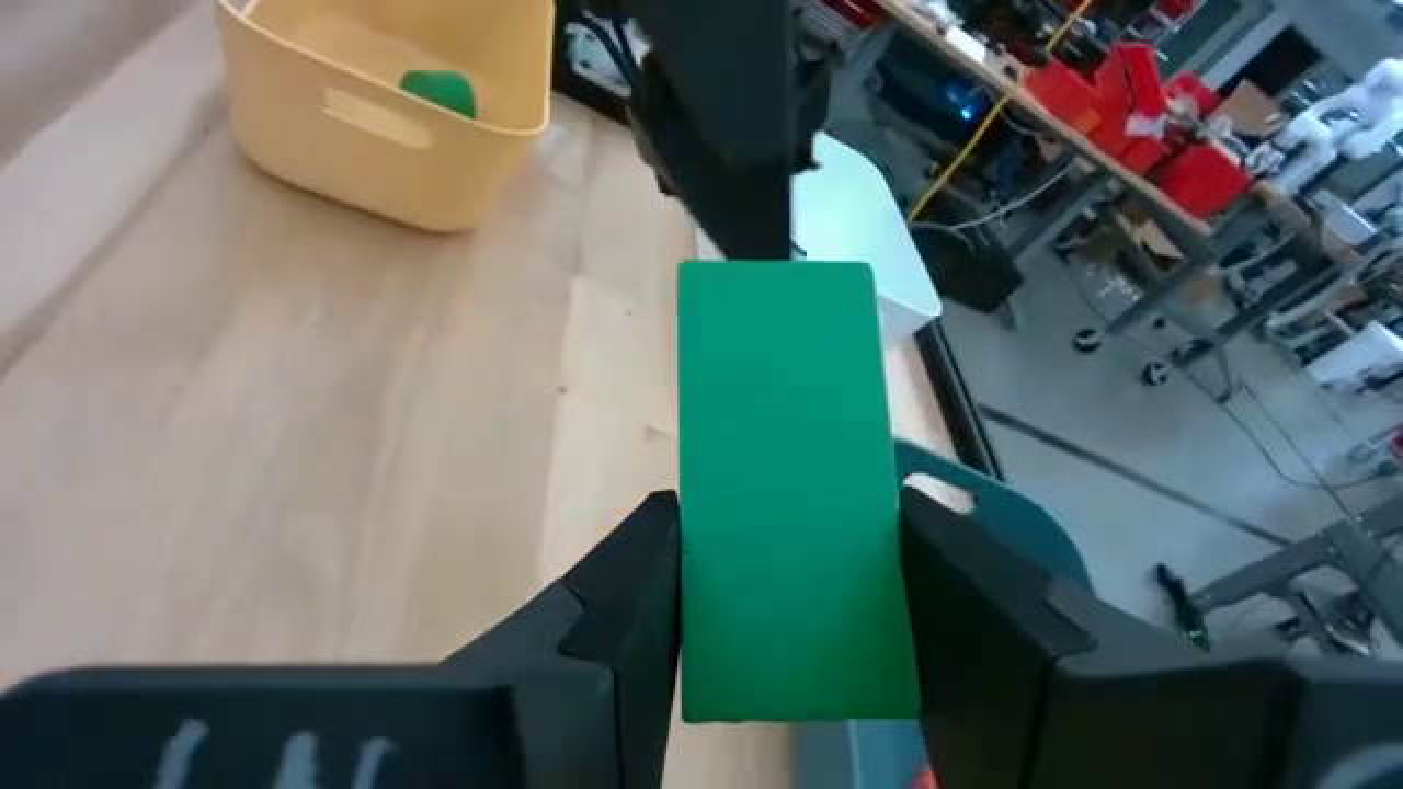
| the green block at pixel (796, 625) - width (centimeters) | 2.8 |
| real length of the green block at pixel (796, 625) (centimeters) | 6.1 |
